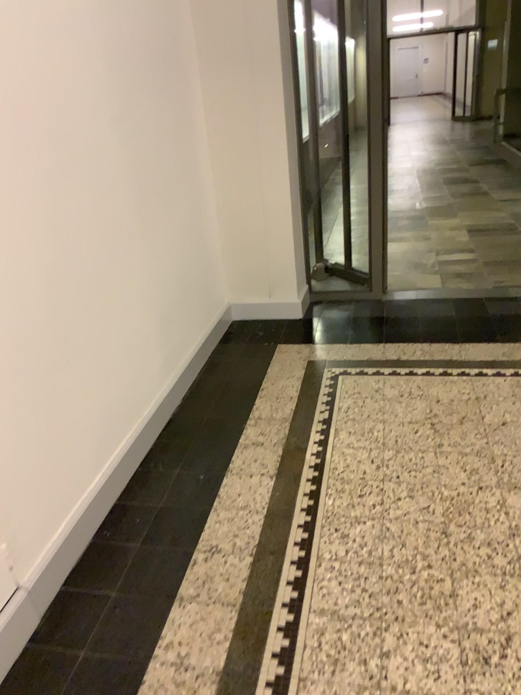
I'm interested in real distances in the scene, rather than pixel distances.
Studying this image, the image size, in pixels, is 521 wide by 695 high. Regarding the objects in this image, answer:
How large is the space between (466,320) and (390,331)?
0.46 m

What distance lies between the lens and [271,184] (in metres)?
3.35

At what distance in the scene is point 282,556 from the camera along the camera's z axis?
1823mm

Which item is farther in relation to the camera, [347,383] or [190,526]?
[347,383]

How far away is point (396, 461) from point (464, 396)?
1.99 ft

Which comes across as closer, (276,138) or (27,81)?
(27,81)

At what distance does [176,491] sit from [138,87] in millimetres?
1676

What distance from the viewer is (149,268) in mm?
2555

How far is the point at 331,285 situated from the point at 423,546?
2.28 m

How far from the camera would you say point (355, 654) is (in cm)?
150

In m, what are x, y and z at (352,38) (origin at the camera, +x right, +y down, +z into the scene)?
(0.53, -1.72, 3.28)

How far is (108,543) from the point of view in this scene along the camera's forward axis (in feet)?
6.42

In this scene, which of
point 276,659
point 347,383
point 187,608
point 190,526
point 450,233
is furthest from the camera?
point 450,233

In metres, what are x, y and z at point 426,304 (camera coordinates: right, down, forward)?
(1.07, -0.23, 3.68)

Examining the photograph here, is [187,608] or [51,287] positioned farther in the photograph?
[51,287]

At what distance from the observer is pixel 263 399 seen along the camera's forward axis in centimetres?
276

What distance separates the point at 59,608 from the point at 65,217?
3.98ft

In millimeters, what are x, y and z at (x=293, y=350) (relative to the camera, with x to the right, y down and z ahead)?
(190, 58, 3234)

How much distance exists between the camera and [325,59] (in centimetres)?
411

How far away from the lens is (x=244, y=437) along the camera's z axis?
8.11ft

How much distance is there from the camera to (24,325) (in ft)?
5.48

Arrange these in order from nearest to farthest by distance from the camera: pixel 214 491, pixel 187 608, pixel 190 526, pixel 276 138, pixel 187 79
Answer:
pixel 187 608, pixel 190 526, pixel 214 491, pixel 187 79, pixel 276 138

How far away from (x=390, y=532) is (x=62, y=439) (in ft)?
3.65
